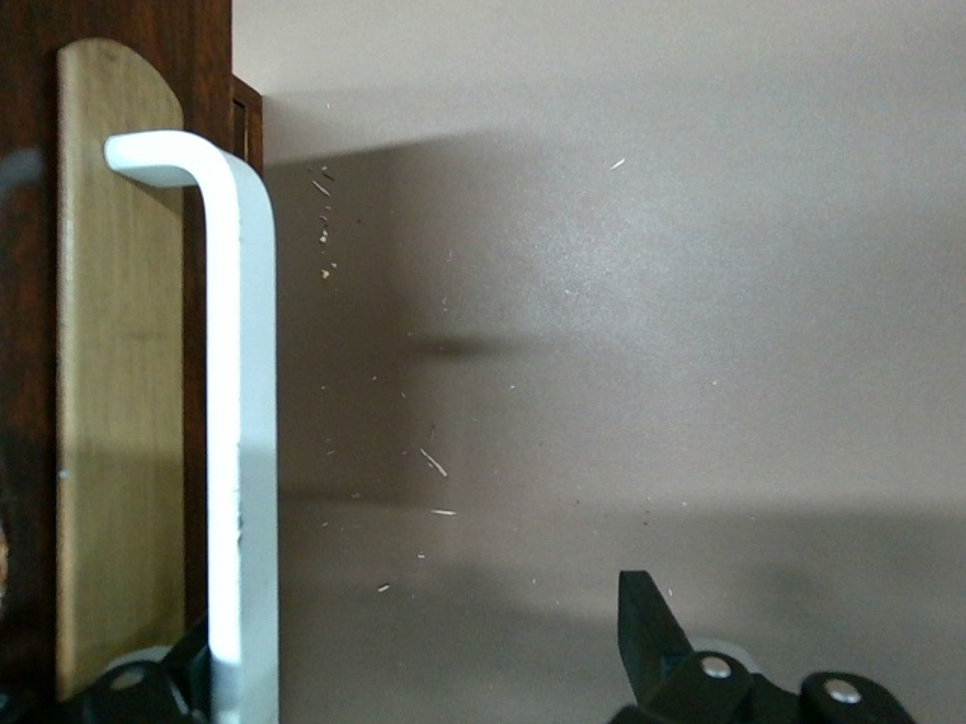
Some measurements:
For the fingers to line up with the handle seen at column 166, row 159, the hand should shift 5.5 centimeters left.
